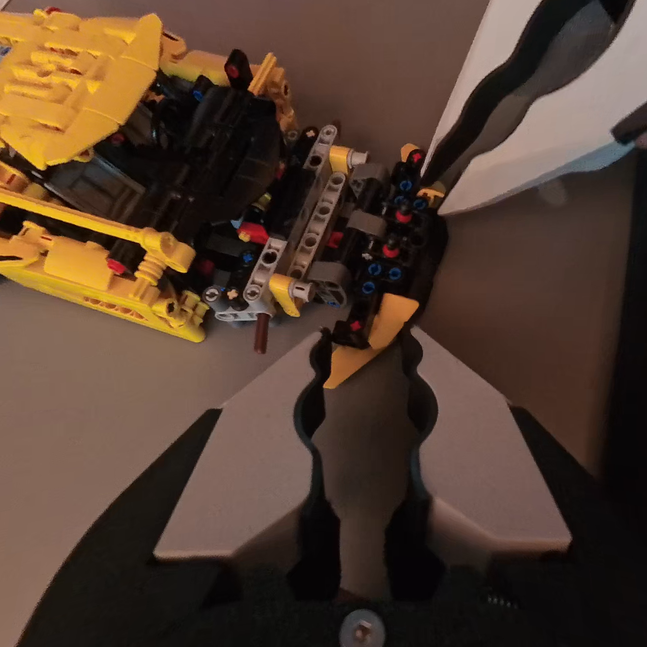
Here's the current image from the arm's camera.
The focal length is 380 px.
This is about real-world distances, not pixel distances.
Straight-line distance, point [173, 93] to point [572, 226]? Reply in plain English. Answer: distance from point [173, 93] to point [572, 226] is roughly 0.178 m
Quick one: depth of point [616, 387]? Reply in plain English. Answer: Along the camera's viewing axis, point [616, 387] is 0.127 m out.
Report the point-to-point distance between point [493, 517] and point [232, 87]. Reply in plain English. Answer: The distance of point [493, 517] from point [232, 87] is about 0.183 m.
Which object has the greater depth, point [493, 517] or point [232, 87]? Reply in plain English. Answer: Comparing point [493, 517] with point [232, 87], the object at greater depth is point [232, 87].
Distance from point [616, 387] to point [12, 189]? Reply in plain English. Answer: Point [12, 189] and point [616, 387] are 0.235 m apart.
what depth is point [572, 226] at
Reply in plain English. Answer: Seen from the camera, point [572, 226] lies at a depth of 0.162 m.
